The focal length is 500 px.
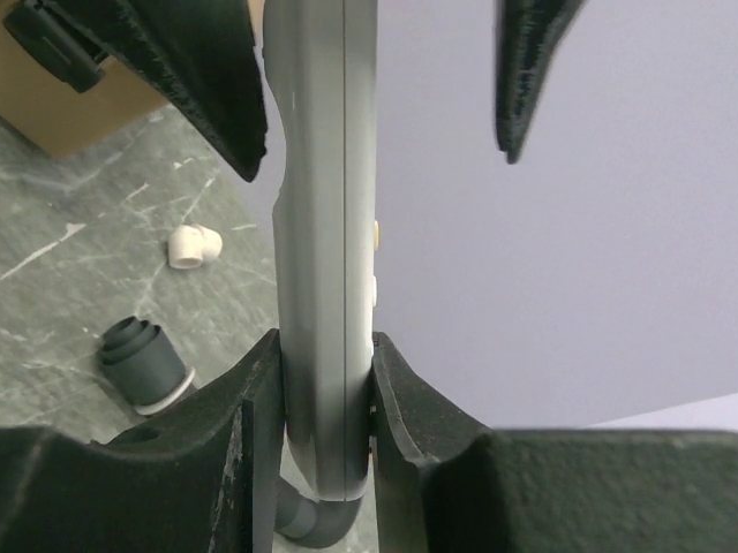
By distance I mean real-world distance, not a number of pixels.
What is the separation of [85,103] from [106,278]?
0.496 ft

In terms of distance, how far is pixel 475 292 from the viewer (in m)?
0.728

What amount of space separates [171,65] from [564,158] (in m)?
0.611

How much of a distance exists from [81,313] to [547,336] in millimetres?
612

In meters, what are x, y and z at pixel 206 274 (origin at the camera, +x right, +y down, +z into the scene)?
(-0.189, -0.002, 0.575)

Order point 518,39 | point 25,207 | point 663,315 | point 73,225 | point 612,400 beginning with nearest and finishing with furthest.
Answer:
point 518,39, point 25,207, point 73,225, point 663,315, point 612,400

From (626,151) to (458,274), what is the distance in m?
0.259

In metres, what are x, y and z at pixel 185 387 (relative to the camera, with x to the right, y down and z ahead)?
(-0.151, 0.091, 0.404)

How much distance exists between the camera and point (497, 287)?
721 millimetres

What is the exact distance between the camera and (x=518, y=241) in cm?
68.3

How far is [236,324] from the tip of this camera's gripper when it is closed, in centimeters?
47.1

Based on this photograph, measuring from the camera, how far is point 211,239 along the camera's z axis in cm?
54.4

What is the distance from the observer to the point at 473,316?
748mm

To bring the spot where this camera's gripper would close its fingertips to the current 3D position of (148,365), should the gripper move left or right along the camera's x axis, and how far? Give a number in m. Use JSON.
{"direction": "left", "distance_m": 0.161}

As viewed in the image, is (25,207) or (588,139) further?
(588,139)

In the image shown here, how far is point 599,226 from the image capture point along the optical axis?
0.660m

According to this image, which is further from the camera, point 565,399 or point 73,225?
point 565,399

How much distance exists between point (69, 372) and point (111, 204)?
17.6 cm

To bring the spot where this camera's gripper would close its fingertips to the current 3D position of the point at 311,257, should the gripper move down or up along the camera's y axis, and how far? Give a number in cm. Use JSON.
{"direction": "up", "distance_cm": 2.2}

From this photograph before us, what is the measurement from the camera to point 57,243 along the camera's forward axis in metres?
0.402

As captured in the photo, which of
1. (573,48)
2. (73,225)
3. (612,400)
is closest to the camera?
(73,225)

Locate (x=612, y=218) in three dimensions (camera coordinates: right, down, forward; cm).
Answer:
(31.2, -7.5, 65.3)

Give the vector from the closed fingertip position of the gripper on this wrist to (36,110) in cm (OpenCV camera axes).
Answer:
(-24.7, -14.8, 22.6)

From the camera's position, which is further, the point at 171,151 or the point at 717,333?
the point at 717,333

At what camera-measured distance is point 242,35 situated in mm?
108

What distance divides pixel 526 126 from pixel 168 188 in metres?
0.541

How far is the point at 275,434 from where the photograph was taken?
110 mm
